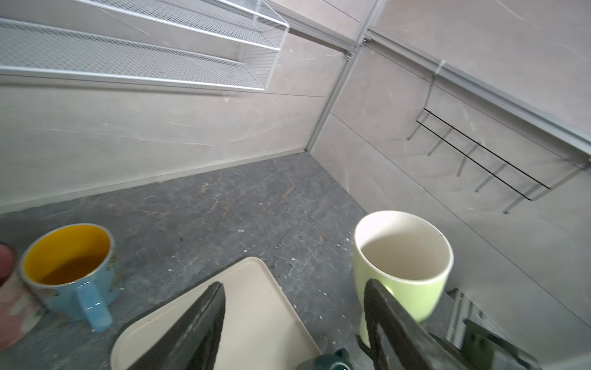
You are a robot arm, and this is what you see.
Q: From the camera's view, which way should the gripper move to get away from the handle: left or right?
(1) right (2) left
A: (1)
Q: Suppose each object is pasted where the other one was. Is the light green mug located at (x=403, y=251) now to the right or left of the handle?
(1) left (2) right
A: (1)
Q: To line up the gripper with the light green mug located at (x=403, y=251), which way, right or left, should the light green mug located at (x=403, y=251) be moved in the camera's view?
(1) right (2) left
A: (2)
